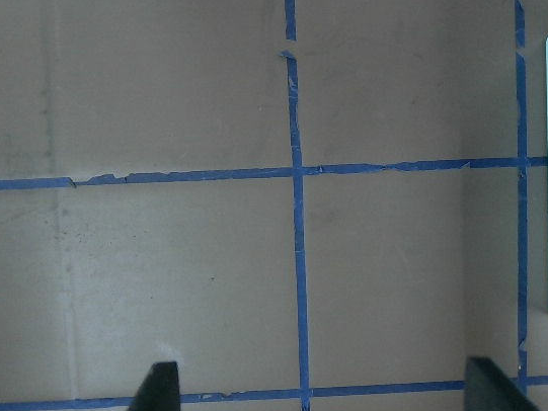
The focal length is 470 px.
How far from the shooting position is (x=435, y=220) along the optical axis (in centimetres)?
49.3

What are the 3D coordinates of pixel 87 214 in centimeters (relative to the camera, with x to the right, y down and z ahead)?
(-19.5, 0.9, 49.6)

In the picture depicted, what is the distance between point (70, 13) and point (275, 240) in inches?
12.29

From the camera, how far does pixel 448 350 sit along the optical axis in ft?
1.659

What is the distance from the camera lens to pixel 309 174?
1.607 ft

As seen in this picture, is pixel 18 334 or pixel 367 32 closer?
pixel 367 32

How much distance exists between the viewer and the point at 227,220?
495 mm

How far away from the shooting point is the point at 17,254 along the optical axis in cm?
50.1

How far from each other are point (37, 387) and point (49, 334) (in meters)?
0.060

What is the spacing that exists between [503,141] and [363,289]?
0.215 metres

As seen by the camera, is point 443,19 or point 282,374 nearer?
point 443,19

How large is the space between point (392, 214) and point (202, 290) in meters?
0.218

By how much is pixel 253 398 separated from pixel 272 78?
343mm

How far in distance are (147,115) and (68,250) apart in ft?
0.540

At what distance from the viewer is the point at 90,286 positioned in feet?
1.651

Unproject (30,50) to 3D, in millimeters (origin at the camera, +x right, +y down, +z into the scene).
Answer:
(-248, -159, 481)

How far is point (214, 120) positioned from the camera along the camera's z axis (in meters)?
0.486

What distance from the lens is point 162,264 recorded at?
50.0 cm

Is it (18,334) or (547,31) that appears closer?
(547,31)

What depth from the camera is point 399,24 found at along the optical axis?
1.557ft

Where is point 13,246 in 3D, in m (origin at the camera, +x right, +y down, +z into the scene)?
(-0.273, 0.043, 0.500)
